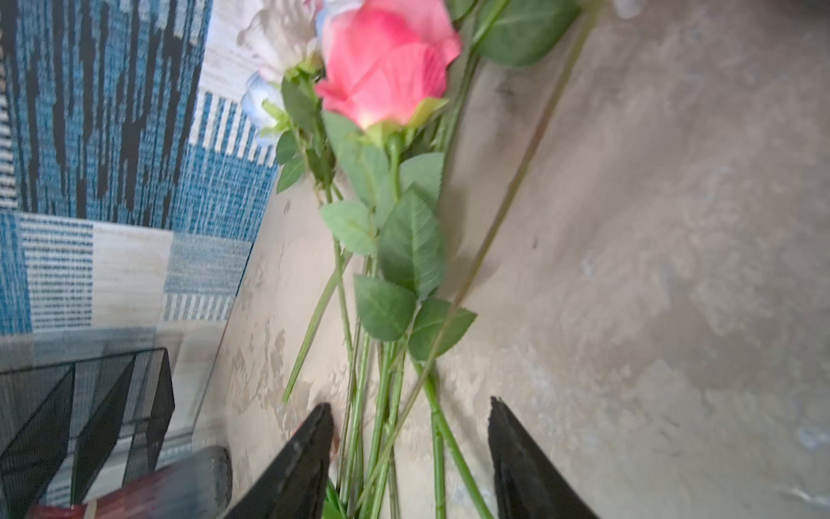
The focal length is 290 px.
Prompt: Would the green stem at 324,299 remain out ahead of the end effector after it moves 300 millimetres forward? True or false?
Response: False.

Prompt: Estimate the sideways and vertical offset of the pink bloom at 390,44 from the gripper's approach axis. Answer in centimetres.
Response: Left 0.7 centimetres / up 10.8 centimetres.

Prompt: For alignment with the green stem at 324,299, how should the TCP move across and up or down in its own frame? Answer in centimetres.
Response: Left 8.5 centimetres / down 8.5 centimetres.

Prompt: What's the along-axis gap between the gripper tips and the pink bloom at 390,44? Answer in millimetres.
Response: Approx. 95 millimetres.

